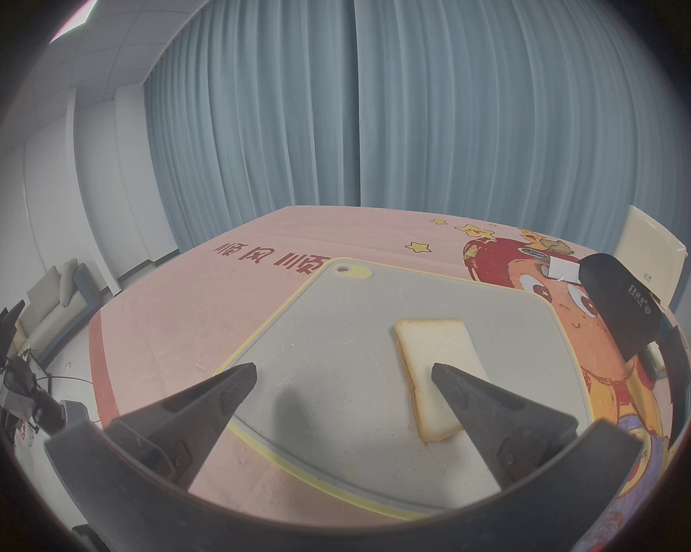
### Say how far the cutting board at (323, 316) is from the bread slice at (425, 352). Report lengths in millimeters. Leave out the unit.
82

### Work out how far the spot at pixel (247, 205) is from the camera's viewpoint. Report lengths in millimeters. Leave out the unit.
1331

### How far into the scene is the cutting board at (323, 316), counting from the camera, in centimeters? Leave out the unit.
15.1

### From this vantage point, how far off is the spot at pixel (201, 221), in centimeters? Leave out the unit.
171.0

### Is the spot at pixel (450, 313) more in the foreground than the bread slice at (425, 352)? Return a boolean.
False

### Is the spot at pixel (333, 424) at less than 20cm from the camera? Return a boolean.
True

